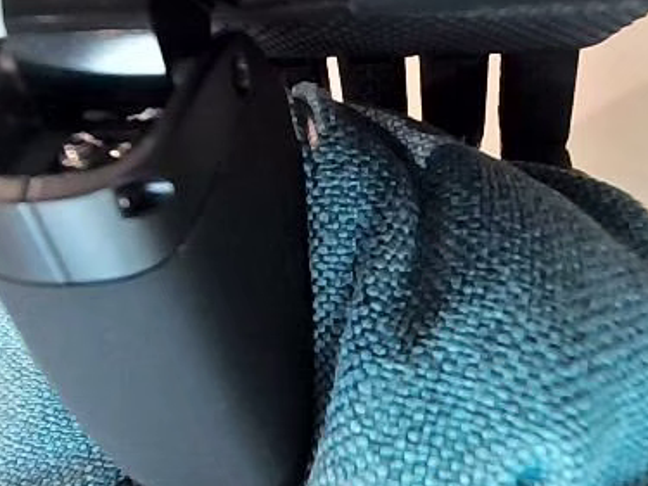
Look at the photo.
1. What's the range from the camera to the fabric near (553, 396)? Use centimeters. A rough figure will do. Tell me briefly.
Roughly 6 centimetres.
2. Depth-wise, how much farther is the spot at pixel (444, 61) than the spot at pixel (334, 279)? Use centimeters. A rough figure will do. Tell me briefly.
My estimate is 4 centimetres.
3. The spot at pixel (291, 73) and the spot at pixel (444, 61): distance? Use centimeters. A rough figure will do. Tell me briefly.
Looks like 3 centimetres.
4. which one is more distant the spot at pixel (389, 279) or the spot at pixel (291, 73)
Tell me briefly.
The spot at pixel (291, 73) is farther.
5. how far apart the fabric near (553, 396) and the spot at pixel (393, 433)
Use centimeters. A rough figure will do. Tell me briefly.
~2 centimetres
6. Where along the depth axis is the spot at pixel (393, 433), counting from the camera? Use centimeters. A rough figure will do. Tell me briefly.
6 centimetres from the camera.
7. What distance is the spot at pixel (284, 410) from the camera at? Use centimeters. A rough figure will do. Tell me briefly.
I'd estimate 6 centimetres.
